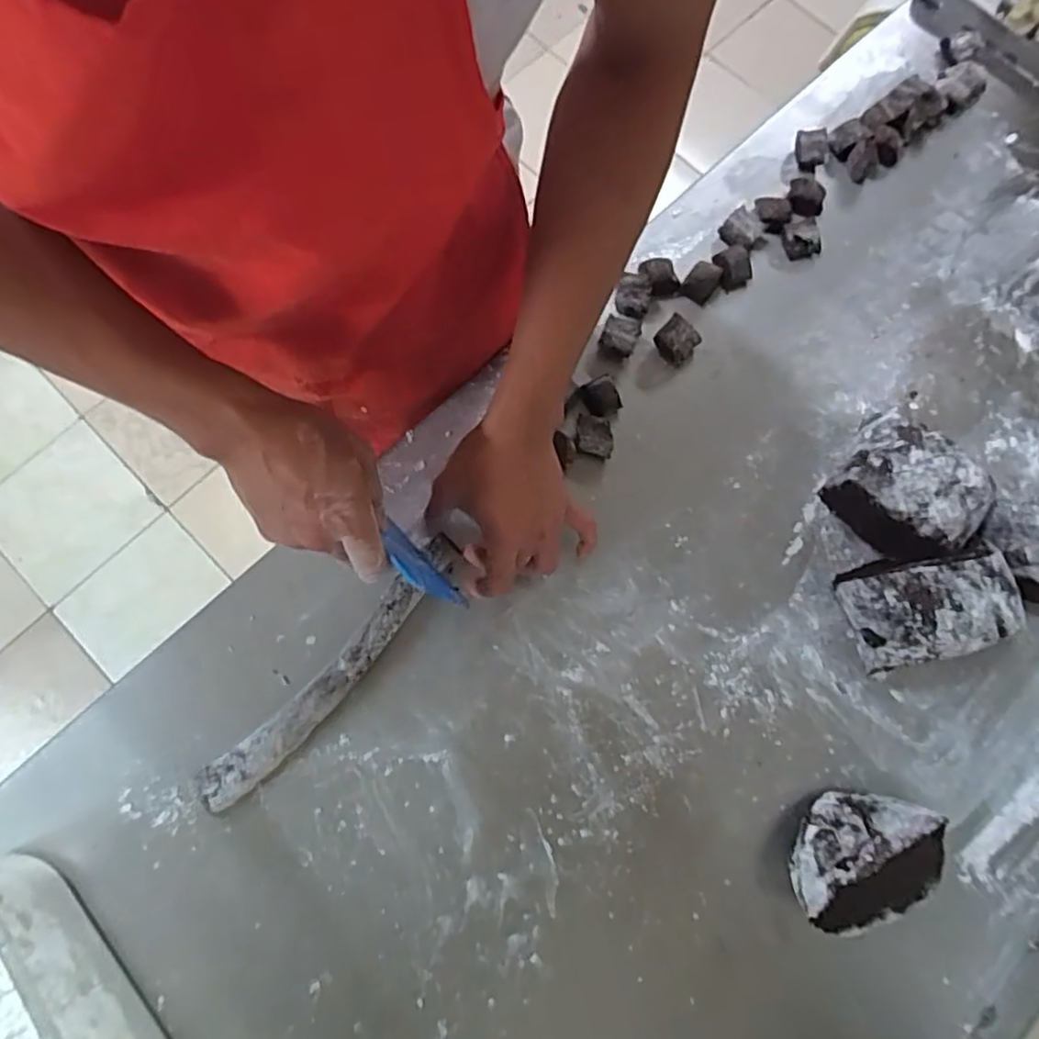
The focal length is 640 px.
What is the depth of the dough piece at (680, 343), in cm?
56.4
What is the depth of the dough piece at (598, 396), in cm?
55.9
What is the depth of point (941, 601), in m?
0.466
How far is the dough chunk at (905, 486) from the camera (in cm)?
51.7
